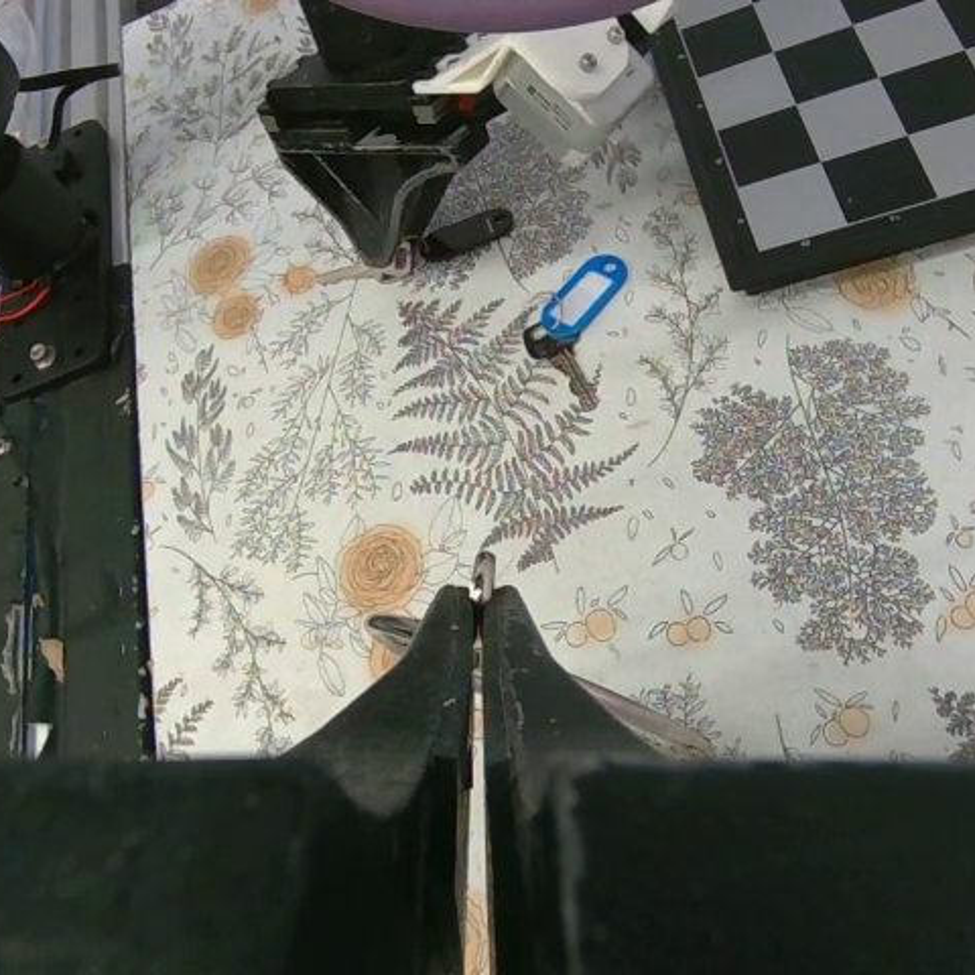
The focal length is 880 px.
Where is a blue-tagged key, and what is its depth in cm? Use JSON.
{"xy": [592, 289], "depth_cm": 40.1}
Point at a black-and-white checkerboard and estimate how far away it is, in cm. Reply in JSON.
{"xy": [896, 122], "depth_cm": 36.6}
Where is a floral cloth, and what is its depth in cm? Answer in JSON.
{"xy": [850, 543], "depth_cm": 32.3}
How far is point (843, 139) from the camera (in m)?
0.371
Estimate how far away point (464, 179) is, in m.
0.454
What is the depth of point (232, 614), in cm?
38.8
